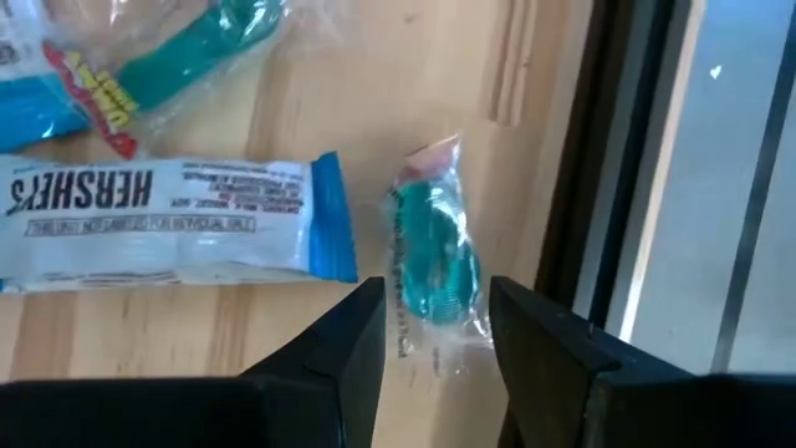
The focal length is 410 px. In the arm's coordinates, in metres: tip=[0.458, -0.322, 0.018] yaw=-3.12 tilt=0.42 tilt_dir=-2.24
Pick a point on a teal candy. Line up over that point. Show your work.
Teal candy: pixel (433, 254)
Going straight down, the gripper lands at: (437, 288)
Offset right in the image ≈ -0.002 m
Offset up in the image ≈ 0.010 m
Image right, in the arm's axes = (cos(yaw), sin(yaw)) = (cos(-3.12), sin(-3.12)) = (-1.000, -0.022)
Image up, in the arm's axes = (-sin(yaw), cos(yaw)) = (0.022, -1.000)
Move = offset right × image right + offset up × image up = -0.002 × (-1.000, -0.022) + 0.010 × (0.022, -1.000) = (0.002, -0.010) m
Goal = tip + move = (0.458, -0.322) + (0.002, -0.010) = (0.460, -0.332) m
Length of the move = √(0.002² + (-0.010)²) = 0.010 m
Lined up already (within 0.02 m)? 0.010 < 0.02, so yes
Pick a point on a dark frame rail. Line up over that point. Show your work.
Dark frame rail: pixel (622, 187)
Going straight down, the gripper lands at: (437, 288)
Offset right in the image ≈ 0.055 m
Offset up in the image ≈ 0.029 m
Image right, in the arm's axes = (cos(yaw), sin(yaw)) = (cos(-3.12), sin(-3.12)) = (-1.000, -0.022)
Image up, in the arm's axes = (-sin(yaw), cos(yaw)) = (0.022, -1.000)
Move = offset right × image right + offset up × image up = 0.055 × (-1.000, -0.022) + 0.029 × (0.022, -1.000) = (-0.054, -0.030) m
Goal = tip + move = (0.458, -0.322) + (-0.054, -0.030) = (0.404, -0.352) m
Length of the move = √((-0.054)² + (-0.030)²) = 0.062 m
Lined up already (within 0.02 m)? 0.062 ≥ 0.02, so no
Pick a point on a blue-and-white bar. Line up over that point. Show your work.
Blue-and-white bar: pixel (163, 218)
Going straight down, the gripper lands at: (437, 288)
Offset right in the image ≈ -0.068 m
Offset up in the image ≈ 0.020 m
Image right, in the arm's axes = (cos(yaw), sin(yaw)) = (cos(-3.12), sin(-3.12)) = (-1.000, -0.022)
Image up, in the arm's axes = (-sin(yaw), cos(yaw)) = (0.022, -1.000)
Move = offset right × image right + offset up × image up = -0.068 × (-1.000, -0.022) + 0.020 × (0.022, -1.000) = (0.068, -0.019) m
Goal = tip + move = (0.458, -0.322) + (0.068, -0.019) = (0.526, -0.341) m
Length of the move = √(0.068² + (-0.019)²) = 0.071 m
Lined up already (within 0.02 m)? 0.071 ≥ 0.02, so no
